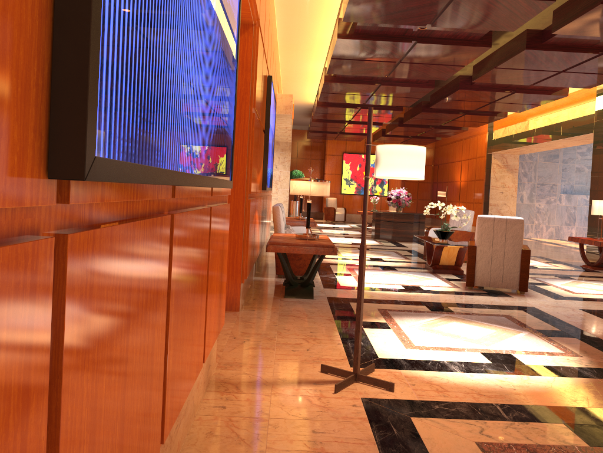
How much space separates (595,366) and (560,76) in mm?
6379

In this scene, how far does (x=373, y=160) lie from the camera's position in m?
21.8

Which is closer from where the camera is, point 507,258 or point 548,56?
point 507,258

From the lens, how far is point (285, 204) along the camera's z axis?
1713cm

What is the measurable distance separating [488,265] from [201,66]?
18.5ft

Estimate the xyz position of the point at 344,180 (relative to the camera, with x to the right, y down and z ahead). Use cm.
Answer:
(178, -106, 2181)

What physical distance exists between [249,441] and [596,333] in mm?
3724

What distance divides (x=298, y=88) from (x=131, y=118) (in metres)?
14.8

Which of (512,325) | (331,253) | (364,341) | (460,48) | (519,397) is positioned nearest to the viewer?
(519,397)

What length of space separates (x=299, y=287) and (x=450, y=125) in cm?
1084

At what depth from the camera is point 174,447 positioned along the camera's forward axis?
82.7 inches

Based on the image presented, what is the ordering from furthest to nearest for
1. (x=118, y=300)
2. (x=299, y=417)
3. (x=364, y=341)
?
(x=364, y=341)
(x=299, y=417)
(x=118, y=300)

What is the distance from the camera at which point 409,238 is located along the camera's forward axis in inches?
524

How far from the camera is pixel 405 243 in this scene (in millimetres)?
12785

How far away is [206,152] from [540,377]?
2.77 m

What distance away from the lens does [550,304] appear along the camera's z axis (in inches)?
234

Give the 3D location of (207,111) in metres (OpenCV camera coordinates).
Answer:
(-0.34, -0.34, 1.90)

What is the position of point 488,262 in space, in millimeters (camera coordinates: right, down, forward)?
(2349, 717, 6555)

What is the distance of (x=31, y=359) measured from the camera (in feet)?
2.53

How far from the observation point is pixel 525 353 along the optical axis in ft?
13.0

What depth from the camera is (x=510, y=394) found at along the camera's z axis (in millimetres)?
3084

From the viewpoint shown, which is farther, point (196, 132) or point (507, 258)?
point (507, 258)

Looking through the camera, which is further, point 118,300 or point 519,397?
point 519,397
